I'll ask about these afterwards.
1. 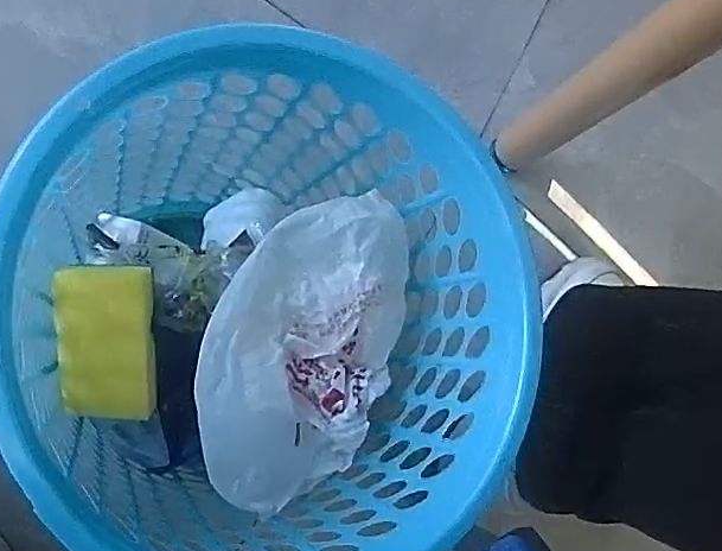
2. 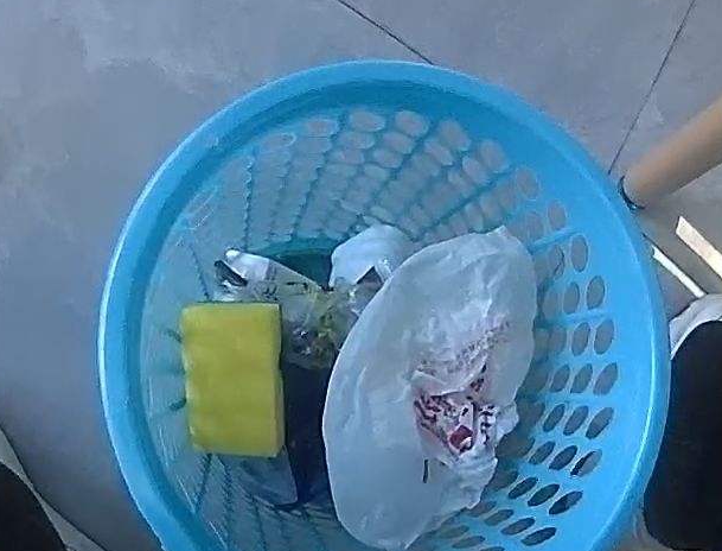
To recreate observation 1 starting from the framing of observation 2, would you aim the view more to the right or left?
right
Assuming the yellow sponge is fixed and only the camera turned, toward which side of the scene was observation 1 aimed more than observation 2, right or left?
right
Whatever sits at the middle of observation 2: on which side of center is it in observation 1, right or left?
left
